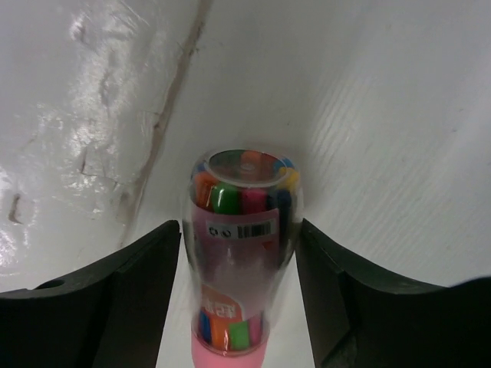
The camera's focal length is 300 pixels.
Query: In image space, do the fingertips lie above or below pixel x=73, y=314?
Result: above
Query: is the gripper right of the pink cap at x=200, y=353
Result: yes
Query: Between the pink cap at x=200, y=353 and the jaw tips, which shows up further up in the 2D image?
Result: the jaw tips
